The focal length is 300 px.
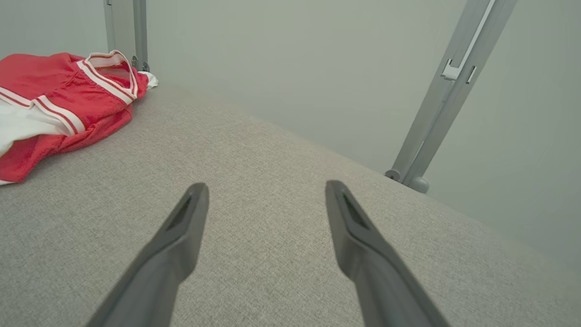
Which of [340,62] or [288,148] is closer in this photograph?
[288,148]

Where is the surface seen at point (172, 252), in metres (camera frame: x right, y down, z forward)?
(-0.031, 0.024, 0.075)

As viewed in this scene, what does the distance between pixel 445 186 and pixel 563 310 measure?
45.4 centimetres

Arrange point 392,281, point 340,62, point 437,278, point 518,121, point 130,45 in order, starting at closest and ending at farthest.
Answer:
point 392,281 → point 437,278 → point 518,121 → point 340,62 → point 130,45

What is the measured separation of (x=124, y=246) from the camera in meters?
0.229

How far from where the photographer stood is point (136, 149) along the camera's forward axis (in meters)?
0.344

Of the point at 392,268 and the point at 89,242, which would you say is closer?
the point at 392,268

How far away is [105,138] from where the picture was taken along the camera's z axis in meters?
0.352

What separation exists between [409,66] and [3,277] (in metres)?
0.723

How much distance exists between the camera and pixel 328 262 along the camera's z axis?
0.852 ft

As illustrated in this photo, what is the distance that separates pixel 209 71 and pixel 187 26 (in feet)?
0.535

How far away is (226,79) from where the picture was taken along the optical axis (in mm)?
925

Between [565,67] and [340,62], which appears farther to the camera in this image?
[340,62]

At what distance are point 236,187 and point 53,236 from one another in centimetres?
17.4

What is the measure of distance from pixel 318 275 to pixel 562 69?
1.951 ft

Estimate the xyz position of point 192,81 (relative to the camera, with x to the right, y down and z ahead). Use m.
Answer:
(-0.345, -0.289, 1.009)

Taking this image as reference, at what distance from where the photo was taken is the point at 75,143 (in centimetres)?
31.5

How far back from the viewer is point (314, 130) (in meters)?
0.829

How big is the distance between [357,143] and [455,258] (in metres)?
0.493

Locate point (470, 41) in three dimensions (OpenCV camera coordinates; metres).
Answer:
(0.341, -0.232, 0.597)

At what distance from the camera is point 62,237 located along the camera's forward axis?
0.738 feet

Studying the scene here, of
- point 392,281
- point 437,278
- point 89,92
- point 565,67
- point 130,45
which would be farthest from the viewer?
point 130,45

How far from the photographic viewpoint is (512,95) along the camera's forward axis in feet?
1.958
